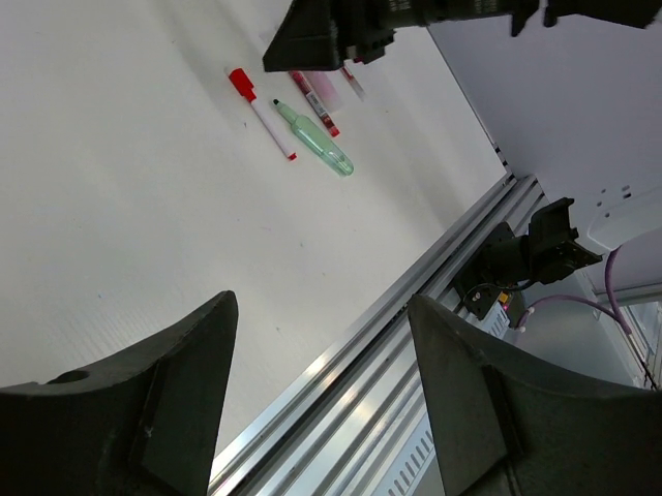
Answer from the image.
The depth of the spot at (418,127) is 0.60 m.
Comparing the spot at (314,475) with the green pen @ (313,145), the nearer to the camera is the spot at (314,475).
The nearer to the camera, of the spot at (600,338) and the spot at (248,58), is the spot at (248,58).
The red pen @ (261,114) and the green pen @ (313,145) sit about 0.07 m from each other.
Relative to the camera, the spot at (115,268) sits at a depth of 0.30 m.
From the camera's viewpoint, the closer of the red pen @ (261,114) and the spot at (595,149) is the red pen @ (261,114).
